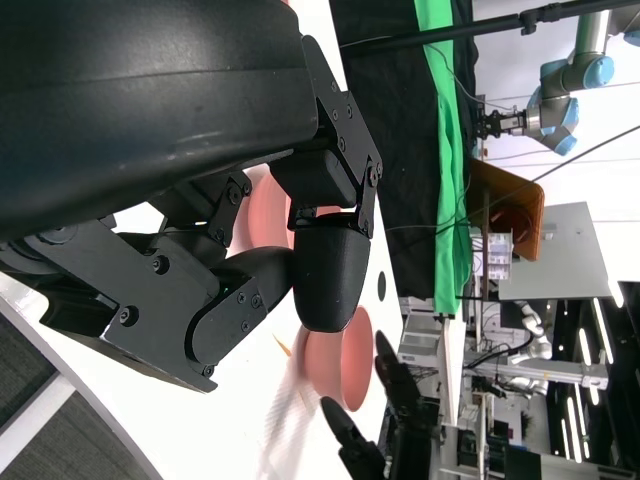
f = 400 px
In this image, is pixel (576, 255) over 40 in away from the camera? yes
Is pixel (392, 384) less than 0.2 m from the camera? no
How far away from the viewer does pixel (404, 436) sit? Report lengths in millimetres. ~327 mm
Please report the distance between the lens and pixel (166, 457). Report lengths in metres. ~0.260 m
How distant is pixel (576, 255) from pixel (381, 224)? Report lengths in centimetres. ~111.5 cm
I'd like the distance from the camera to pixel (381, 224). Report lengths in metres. ~0.767 m
